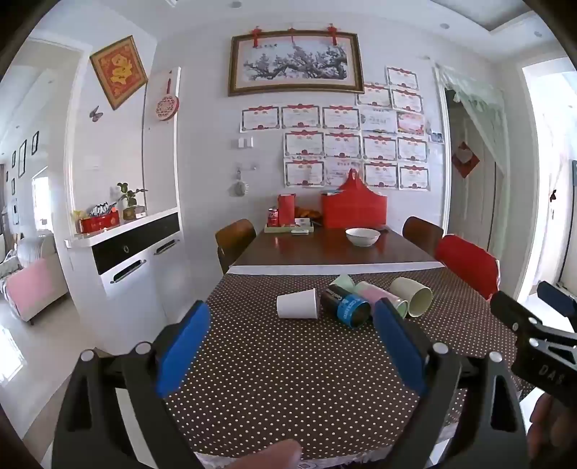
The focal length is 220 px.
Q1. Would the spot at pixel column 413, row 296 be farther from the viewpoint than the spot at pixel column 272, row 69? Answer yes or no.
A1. No.

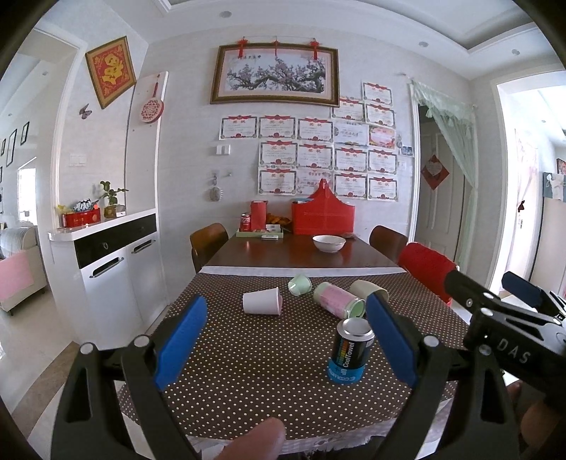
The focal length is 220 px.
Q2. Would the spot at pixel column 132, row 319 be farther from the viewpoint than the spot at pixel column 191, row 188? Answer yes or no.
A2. No.

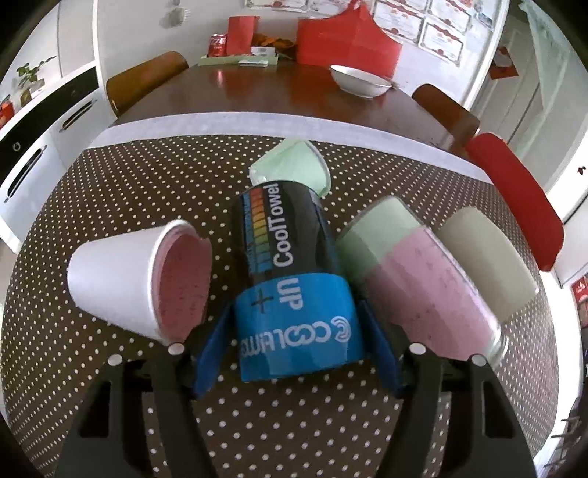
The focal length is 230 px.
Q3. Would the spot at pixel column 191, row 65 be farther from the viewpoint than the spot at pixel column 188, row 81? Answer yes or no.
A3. Yes.

